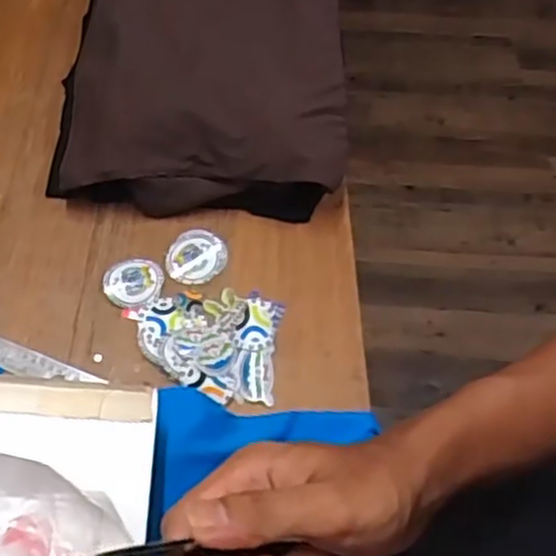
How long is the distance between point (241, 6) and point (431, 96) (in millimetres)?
1181

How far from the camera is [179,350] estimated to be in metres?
0.760

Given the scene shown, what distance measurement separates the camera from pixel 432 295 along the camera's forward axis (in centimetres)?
173.1

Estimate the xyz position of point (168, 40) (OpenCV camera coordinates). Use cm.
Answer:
(-13.9, -30.3, 87.8)

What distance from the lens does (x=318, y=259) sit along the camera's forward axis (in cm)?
83.7

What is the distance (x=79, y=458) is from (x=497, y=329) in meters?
1.332

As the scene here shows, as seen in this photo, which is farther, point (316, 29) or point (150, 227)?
point (316, 29)

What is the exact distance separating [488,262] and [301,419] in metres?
1.165

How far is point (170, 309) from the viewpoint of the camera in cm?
78.5

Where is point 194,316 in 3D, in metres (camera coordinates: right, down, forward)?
(-0.091, 0.038, 0.782)

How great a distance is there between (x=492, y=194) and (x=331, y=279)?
1.195 m

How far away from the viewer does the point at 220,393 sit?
0.752m

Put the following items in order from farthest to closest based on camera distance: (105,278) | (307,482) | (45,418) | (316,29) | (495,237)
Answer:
(495,237)
(316,29)
(105,278)
(45,418)
(307,482)

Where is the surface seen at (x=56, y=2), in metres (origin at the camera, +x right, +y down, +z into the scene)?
(-0.332, -0.412, 1.005)

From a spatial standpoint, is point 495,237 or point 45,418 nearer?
point 45,418

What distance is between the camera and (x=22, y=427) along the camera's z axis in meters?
0.550

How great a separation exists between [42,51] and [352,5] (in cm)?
152.3

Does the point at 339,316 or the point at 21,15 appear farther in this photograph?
the point at 21,15

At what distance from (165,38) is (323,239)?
1.068ft

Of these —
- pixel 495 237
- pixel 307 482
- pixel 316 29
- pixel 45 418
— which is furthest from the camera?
pixel 495 237

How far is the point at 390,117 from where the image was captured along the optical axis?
1.938m

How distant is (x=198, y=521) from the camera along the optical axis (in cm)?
32.0

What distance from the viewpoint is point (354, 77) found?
197.1 cm
